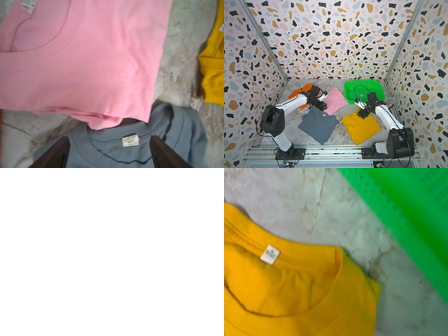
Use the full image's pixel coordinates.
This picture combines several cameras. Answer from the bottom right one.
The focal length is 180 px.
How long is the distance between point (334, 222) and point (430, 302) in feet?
0.434

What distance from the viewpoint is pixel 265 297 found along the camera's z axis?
168 millimetres

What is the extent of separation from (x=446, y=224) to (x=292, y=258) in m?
0.123

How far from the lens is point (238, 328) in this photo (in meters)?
0.161

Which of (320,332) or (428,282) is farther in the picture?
(428,282)

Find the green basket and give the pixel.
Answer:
[374, 187]

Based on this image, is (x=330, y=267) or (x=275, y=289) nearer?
(x=275, y=289)

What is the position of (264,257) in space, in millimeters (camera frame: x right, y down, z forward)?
(-72, 6, 174)

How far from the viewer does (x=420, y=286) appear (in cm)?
23.5

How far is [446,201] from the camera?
237 mm

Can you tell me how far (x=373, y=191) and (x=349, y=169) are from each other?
0.029 m

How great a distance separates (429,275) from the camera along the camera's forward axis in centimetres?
20.5

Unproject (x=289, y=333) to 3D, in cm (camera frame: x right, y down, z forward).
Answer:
(-4.6, 7.5, 17.3)

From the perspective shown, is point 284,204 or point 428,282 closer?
point 284,204

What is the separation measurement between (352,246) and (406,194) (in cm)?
10.2

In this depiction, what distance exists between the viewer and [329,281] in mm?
194

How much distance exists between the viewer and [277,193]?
183mm

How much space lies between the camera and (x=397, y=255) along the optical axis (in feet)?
0.745
